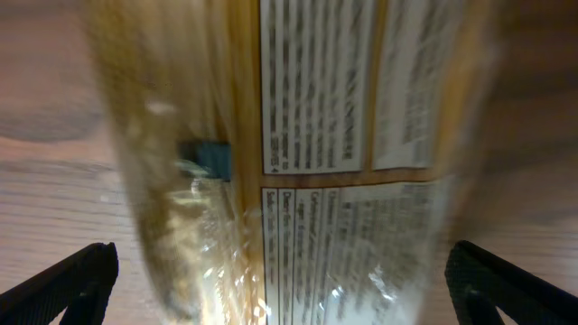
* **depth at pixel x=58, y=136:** 3.9 in.
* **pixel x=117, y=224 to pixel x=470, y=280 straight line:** 4.8 in.
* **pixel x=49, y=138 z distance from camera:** 3.9 in.
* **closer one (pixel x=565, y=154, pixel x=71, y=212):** Pixel x=565, y=154.
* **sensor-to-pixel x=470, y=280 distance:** 3.3 in.
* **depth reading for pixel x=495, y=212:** 3.6 in.
